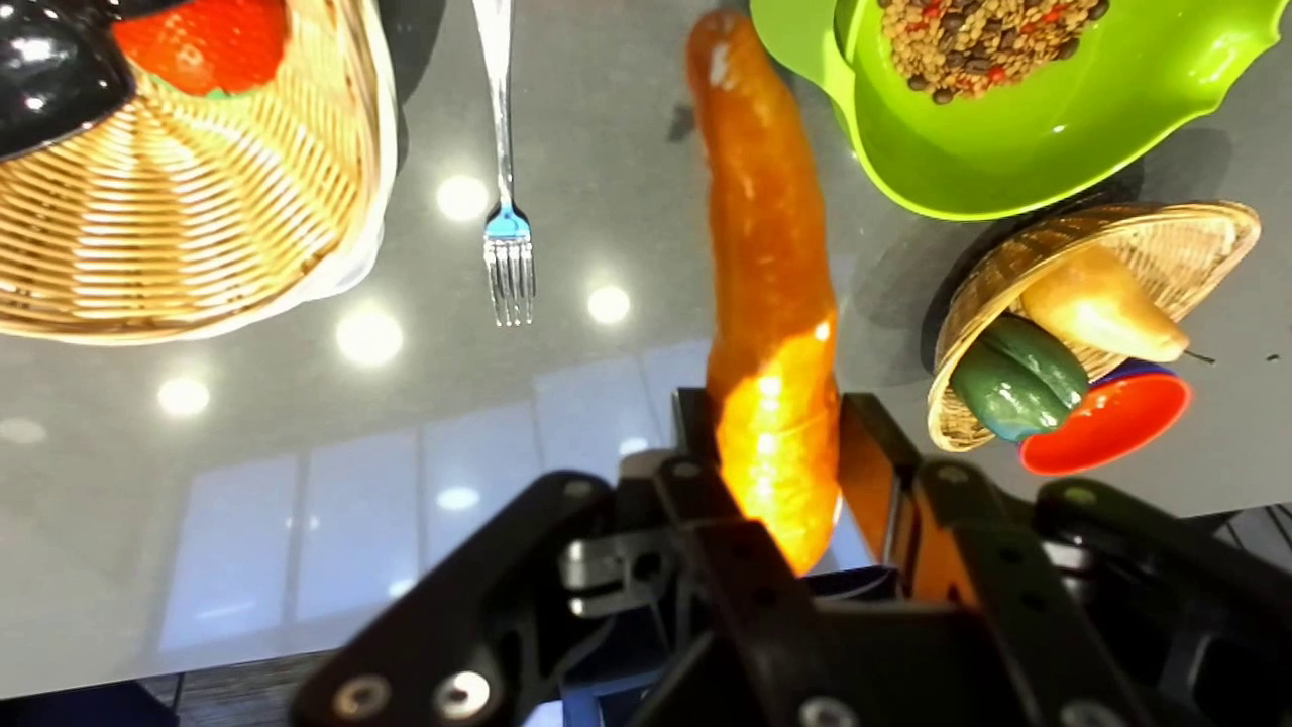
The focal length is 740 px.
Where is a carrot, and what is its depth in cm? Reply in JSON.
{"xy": [773, 392], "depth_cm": 15.5}
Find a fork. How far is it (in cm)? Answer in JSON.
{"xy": [509, 250], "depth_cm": 41.5}
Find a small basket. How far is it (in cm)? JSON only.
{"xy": [1182, 243], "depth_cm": 48.5}
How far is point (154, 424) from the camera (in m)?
0.461
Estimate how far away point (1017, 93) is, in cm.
38.1
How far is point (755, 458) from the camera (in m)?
0.160
